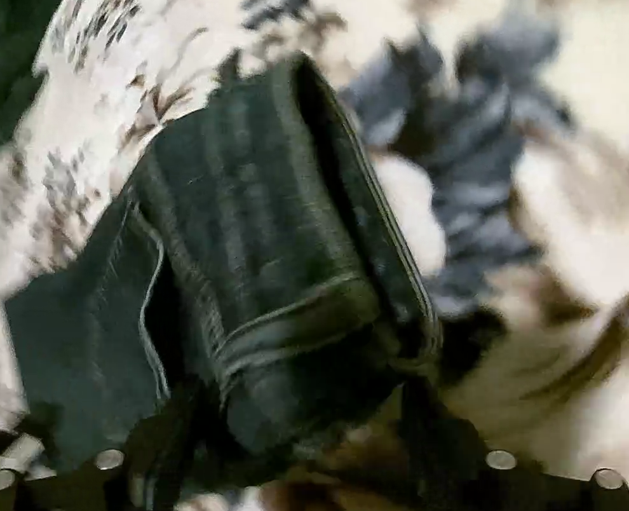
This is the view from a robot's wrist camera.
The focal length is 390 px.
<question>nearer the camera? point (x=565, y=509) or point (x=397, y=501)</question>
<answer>Point (x=565, y=509) is nearer the lens.</answer>
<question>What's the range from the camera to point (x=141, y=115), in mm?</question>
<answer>The depth is 397 mm.</answer>
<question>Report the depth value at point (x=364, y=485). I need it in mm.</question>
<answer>It's roughly 197 mm from the lens.</answer>
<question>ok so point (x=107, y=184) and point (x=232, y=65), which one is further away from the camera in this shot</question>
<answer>Point (x=107, y=184) lies farther out.</answer>
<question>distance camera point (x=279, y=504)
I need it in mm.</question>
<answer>Maybe 226 mm.</answer>
